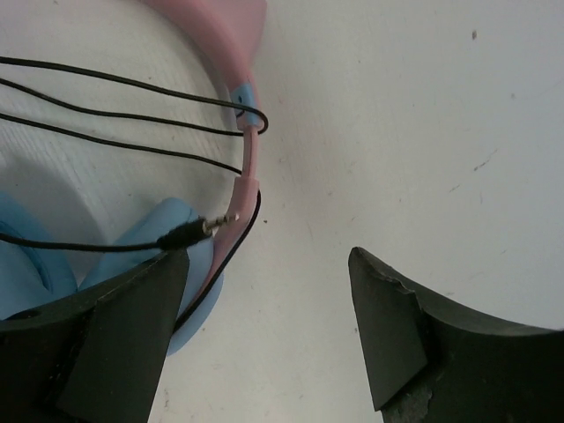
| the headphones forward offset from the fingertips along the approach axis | 11.5 centimetres |
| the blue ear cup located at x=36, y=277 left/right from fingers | left: 12.1 centimetres |
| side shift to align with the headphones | left: 2.6 centimetres |
